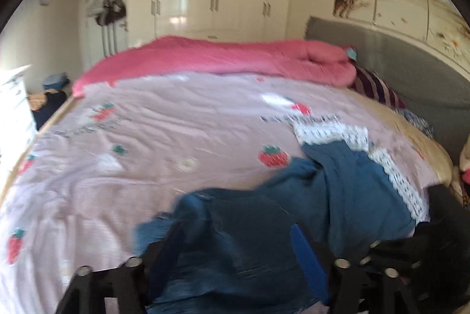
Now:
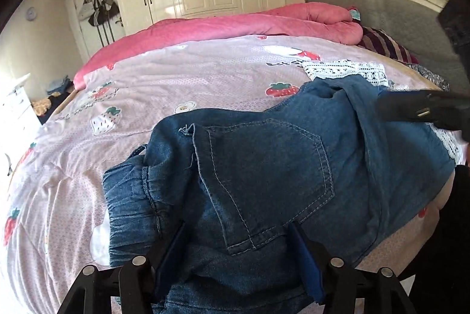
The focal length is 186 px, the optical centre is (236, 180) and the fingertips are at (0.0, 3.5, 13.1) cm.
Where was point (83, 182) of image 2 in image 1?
[99, 226]
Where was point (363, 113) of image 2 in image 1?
[334, 196]
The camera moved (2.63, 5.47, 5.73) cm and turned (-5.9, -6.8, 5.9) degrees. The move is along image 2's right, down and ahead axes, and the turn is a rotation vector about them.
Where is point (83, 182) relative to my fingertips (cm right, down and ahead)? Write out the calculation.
Match in image 1: (99, 226)
Lens distortion: too large to triangulate
Depth by eye ≈ 16.0 cm
Right of the camera ≈ -17.7 cm
Down from the camera ≈ 0.3 cm
From the fingertips = (right, down, depth) − fingertips = (-17.7, 0.3, 16.0) − (0.0, 3.5, 13.1) = (-17.7, -3.2, 2.9) cm
Is that point where the fingertips would close? no
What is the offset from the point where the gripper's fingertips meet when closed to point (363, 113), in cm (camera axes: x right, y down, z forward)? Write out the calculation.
Match in image 1: (334, 196)
Lens distortion: too large to triangulate
Depth by eye ≈ 15.3 cm
Right of the camera ≈ 13.5 cm
Down from the camera ≈ -7.0 cm
From the fingertips = (right, down, depth) − fingertips = (13.5, -7.0, 15.3) − (0.0, 3.5, 13.1) = (13.5, -10.5, 2.2) cm
Is that point where the fingertips would close? no
